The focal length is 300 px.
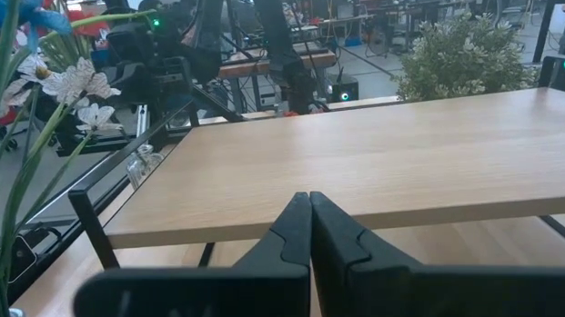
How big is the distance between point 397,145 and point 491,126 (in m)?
0.083

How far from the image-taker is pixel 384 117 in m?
0.291

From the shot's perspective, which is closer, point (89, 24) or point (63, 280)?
point (89, 24)

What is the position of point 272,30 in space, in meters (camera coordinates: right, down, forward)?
(-0.021, -0.275, 0.626)

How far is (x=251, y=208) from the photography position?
7.10 inches

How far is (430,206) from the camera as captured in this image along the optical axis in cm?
16.1

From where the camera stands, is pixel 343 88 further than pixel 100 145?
Yes

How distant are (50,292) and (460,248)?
1.534ft

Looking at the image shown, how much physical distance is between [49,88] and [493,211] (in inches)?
10.45

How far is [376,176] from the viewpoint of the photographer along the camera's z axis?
19.2cm

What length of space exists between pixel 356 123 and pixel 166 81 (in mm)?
324

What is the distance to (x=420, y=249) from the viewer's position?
327mm

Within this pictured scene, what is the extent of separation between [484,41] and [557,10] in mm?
3840

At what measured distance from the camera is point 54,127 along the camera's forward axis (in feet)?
0.614

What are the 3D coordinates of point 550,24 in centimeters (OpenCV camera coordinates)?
(280.1, -140.4, 302.8)

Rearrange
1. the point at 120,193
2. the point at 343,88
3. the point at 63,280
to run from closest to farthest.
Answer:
1. the point at 63,280
2. the point at 120,193
3. the point at 343,88

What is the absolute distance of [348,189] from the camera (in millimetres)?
184

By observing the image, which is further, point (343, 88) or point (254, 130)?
point (343, 88)

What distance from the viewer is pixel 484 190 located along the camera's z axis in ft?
0.545

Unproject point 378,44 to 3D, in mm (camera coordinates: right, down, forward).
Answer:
(1160, -1368, 3506)

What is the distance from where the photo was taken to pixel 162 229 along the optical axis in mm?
174

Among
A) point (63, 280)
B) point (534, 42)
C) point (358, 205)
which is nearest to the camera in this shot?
point (358, 205)

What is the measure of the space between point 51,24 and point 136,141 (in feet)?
0.312
